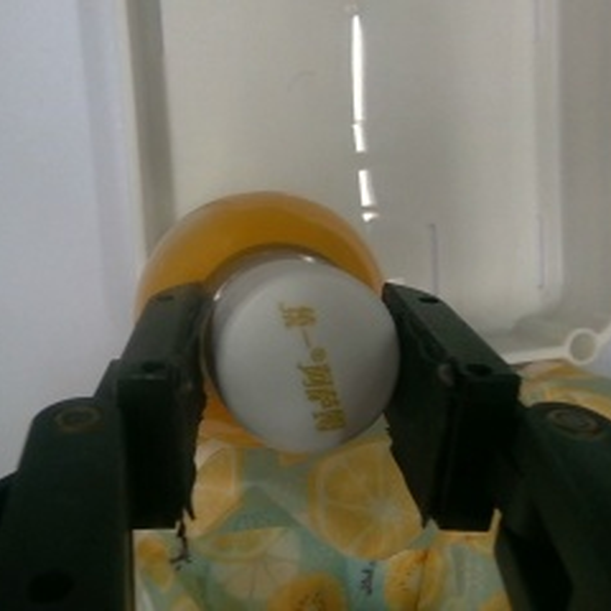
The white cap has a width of 1.2 in.
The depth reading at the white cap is 3.5 in.
